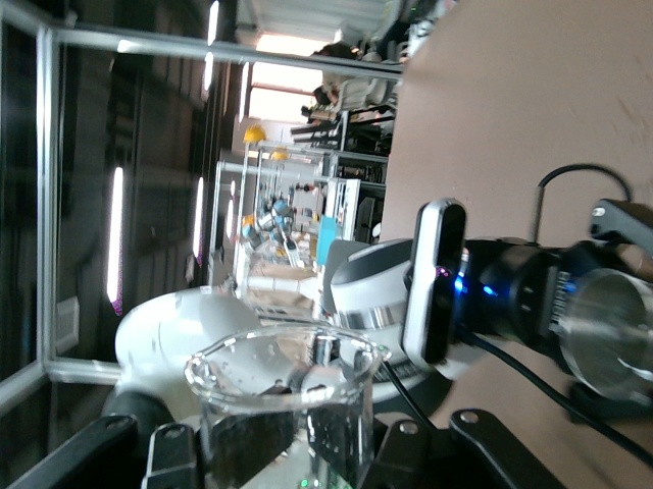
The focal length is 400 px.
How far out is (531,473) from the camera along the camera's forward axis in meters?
0.082

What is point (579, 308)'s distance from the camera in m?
0.193

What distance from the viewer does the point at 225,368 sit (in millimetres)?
120

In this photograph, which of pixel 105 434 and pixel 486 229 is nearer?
pixel 105 434

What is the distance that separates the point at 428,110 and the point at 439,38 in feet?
0.555

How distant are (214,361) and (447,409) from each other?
24.76 inches

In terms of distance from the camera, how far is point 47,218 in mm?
1305

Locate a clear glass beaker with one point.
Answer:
(287,392)

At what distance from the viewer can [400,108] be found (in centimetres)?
127.2

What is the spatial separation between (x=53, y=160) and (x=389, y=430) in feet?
5.061

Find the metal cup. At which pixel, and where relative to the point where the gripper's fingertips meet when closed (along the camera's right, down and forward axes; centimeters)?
(612, 332), offset (14.8, -1.8, 2.4)

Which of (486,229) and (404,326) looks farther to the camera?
(486,229)

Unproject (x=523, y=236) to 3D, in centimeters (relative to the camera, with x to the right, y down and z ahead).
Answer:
(24.2, -1.2, 48.8)

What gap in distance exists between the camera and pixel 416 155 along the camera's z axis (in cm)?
101.6

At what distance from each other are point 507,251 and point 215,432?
19.5 centimetres

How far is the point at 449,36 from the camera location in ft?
2.811

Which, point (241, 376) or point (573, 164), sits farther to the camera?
point (573, 164)

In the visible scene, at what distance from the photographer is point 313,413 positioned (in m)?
0.095

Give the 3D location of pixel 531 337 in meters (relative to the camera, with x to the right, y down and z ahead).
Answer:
(0.110, 0.050, 0.213)
